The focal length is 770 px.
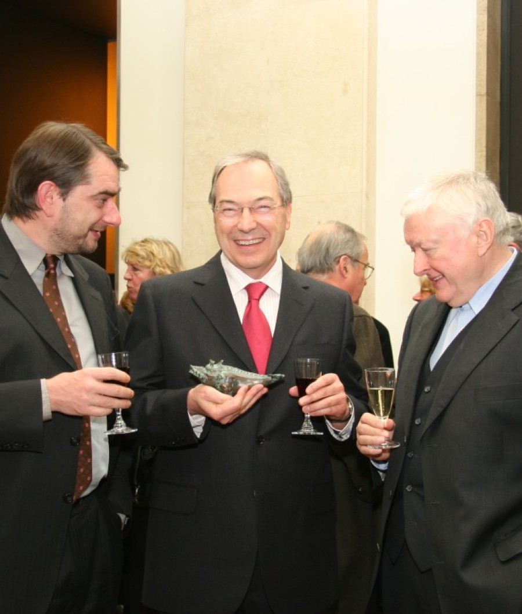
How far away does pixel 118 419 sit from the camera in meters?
2.37

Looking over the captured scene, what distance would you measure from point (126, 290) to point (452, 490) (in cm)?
417

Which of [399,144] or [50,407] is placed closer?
[50,407]

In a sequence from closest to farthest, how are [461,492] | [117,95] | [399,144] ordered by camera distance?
[461,492]
[399,144]
[117,95]

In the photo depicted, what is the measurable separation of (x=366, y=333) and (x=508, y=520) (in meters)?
1.58

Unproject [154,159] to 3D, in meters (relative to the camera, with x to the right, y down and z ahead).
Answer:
(-0.83, -1.15, 6.01)

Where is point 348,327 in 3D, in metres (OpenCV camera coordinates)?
(0.31, 0.07, 2.71)

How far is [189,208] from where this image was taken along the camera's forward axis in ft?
18.9

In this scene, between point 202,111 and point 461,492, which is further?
point 202,111

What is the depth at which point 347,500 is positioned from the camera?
3.45m

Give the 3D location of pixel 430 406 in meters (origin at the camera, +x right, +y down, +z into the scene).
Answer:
(0.52, 0.31, 2.37)

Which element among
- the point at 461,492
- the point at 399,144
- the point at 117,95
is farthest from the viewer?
the point at 117,95

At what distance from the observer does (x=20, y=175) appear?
2.69 m

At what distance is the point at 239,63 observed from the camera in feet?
18.0

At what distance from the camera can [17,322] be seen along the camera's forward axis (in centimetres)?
241

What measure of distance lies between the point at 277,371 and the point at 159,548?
2.22ft

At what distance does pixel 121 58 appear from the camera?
19.7ft

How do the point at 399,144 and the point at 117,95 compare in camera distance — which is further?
the point at 117,95

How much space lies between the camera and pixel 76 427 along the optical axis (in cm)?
251

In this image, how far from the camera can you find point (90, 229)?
271cm

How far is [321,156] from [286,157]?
0.26m

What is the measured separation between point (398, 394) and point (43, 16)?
6.26m

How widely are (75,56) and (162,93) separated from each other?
223 centimetres
